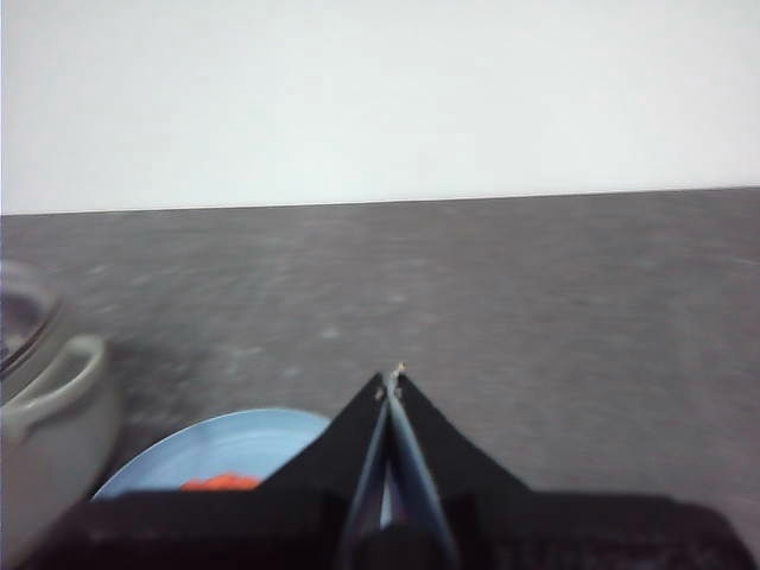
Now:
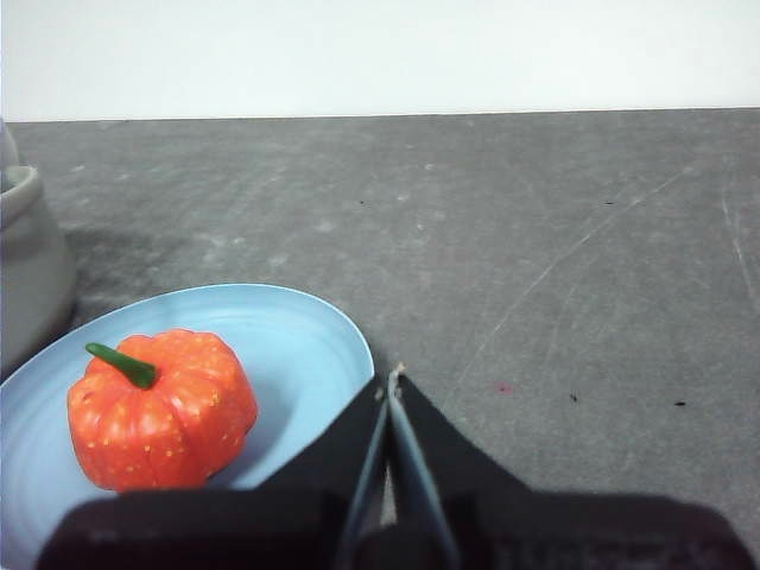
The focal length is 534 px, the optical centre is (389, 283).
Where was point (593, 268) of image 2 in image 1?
[564, 375]
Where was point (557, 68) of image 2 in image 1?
[527, 159]
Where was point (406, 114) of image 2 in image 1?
[394, 200]
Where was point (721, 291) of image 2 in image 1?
[670, 396]
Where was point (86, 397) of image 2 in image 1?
hidden
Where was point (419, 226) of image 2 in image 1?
[414, 330]
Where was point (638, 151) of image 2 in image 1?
[601, 242]
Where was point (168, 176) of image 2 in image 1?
[182, 278]
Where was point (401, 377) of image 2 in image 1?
on the gripper
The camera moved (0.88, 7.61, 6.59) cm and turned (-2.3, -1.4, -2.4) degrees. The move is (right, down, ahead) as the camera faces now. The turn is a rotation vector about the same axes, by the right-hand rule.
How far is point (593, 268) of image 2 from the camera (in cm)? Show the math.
In image 1: (564, 375)
Lens distortion: small
Corrected for the turn = (564, 375) rotated by (2.3, 1.4, 2.4) degrees = (574, 361)
Parallax in y = 361 - 268 = 93 px
Pixels from centre = 361 - 283 = 78 px
Depth = (focal length * move down - pixels from centre * move ahead) / parallax = (534 * 7.61 - 78 * 6.59) / 93 = (4063.74 - 514.02) / 93 = 3549.72 / 93 = 38.2 cm
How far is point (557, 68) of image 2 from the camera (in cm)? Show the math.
In image 1: (527, 159)
Lens distortion: small
Corrected for the turn = (527, 159) rotated by (2.3, 1.4, 2.4) degrees = (548, 142)
Parallax in y = 142 - 68 = 74 px
Pixels from centre = 142 - 283 = -141 px
Depth = (focal length * move down - pixels from centre * move ahead) / parallax = (534 * 7.61 - (-141) * 6.59) / 74 = (4063.74 - (-929.19)) / 74 = 4992.93 / 74 = 67.5 cm
